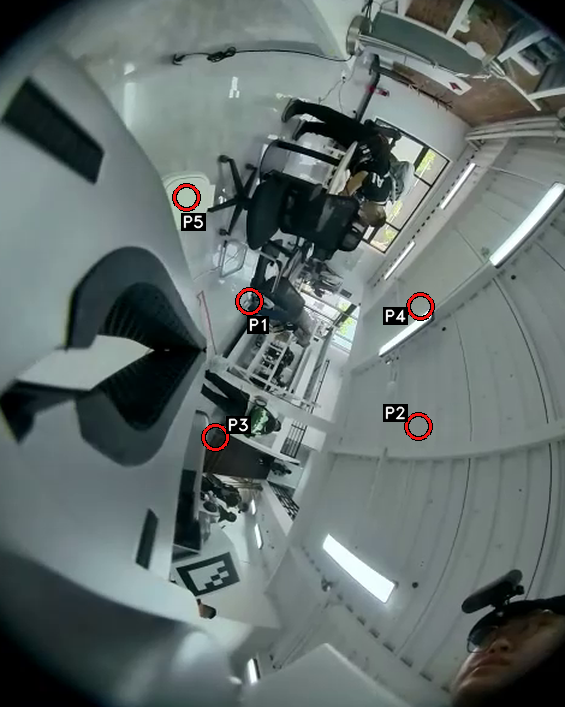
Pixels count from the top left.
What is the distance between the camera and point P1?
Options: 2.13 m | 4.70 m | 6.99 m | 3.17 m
3.17 m
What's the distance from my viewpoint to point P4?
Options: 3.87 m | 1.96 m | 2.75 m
2.75 m
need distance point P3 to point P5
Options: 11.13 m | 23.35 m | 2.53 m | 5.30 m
5.30 m
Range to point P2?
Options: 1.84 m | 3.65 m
1.84 m
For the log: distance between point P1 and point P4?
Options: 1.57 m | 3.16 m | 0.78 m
3.16 m
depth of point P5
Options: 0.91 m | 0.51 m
0.51 m
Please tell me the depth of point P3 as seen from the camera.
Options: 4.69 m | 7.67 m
4.69 m
